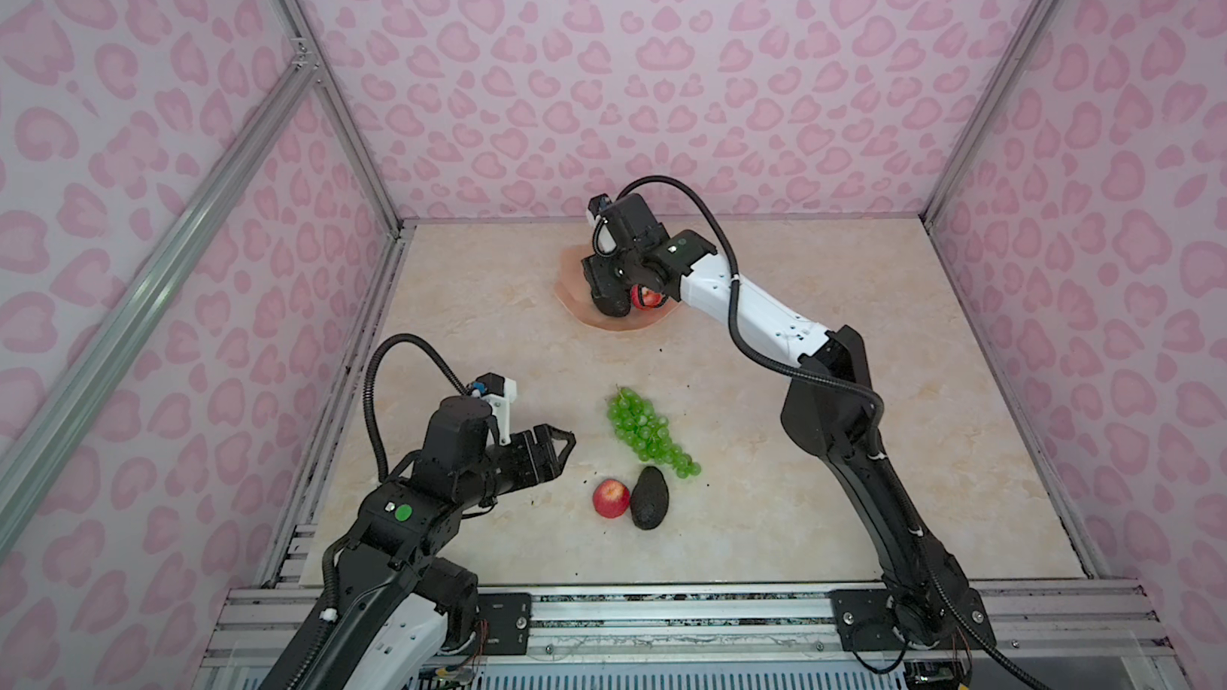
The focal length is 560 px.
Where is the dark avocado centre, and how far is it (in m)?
(648, 505), 0.800 m
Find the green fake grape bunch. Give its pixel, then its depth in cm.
(631, 415), 90.7 cm
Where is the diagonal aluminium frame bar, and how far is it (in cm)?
(299, 71), 90.8 cm
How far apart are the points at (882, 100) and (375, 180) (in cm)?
101.4
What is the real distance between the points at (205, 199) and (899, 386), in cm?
107.3
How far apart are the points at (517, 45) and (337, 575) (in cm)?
81.3
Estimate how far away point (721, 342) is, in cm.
103.6
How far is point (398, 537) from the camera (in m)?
0.522
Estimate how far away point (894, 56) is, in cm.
98.8
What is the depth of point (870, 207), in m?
1.255
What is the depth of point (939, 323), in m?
1.053
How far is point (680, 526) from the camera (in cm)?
83.2
